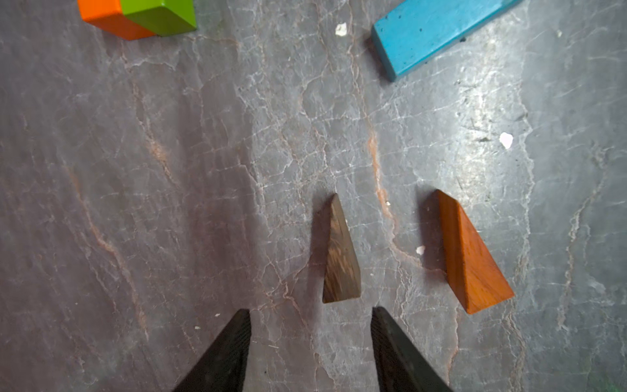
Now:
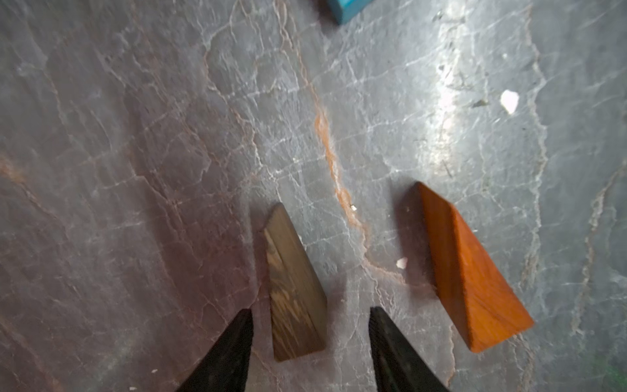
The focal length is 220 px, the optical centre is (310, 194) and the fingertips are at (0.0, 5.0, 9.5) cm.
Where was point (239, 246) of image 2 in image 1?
[301, 222]
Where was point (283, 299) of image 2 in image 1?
[336, 254]
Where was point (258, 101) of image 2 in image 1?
[332, 123]
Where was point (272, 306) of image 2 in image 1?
[328, 258]
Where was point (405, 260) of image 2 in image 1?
[423, 248]
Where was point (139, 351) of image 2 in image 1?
[210, 297]
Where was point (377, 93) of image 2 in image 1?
[413, 126]
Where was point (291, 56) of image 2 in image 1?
[358, 98]
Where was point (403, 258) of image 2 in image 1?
[421, 246]
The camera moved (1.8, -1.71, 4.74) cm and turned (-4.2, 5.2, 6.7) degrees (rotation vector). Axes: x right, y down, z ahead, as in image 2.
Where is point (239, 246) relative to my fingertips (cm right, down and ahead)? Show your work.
Match in image 1: (301, 222)
Lens distortion: small
Without the rotation = (301, 222) rotated by (4.2, -5.2, -6.7) degrees = (283, 208)
Shift in x = 283 - 239 = 44 px
Pixels from centre = 283 - 310 = -27 px
Depth = (focal length * move right - pixels from centre * move ahead) / shift = (220 * 1.8 - (-27) * 4.74) / 44 = (396 - (-127.98)) / 44 = 523.98 / 44 = 11.9 cm
Right of the camera ≈ -3.9 cm
Down from the camera ≈ 2.6 cm
From the fingertips = (right, down, depth) - fingertips = (-3.9, 2.6, 11.9) - (0.0, 5.0, 9.5) = (-3.9, -2.4, 2.4) cm
If I closed now, would that point be between the fingertips? no
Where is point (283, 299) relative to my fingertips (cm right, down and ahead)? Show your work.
Match in image 1: (336, 254)
Lens distortion: small
Without the rotation = (336, 254) rotated by (4.2, -5.2, -6.7) degrees = (321, 234)
Shift in y = 234 - 299 = -65 px
Pixels from centre = 234 - 194 = 40 px
Depth = (focal length * move down - pixels from centre * move ahead) / shift = (220 * (-1.71) - 40 * 4.74) / (-65) = (-376.2 - 189.6) / (-65) = -565.8 / (-65) = 8.7 cm
Right of the camera ≈ -1.1 cm
Down from the camera ≈ 3.9 cm
From the fingertips = (right, down, depth) - fingertips = (-1.1, 3.9, 8.7) - (0.0, 5.0, 9.5) = (-1.1, -1.1, -0.8) cm
If I closed now, would that point be between the fingertips? maybe
